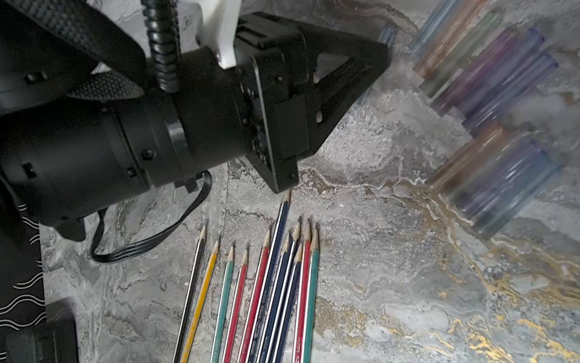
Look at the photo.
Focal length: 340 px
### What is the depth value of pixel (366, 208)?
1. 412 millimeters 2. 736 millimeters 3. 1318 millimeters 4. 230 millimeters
4

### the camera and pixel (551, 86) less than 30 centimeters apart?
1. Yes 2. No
1

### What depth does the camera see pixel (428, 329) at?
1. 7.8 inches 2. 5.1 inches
1

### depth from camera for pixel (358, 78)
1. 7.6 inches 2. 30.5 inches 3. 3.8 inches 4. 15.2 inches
1

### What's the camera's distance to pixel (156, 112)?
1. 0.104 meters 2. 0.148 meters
2

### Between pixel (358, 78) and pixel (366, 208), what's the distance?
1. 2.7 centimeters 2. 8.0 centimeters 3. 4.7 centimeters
2

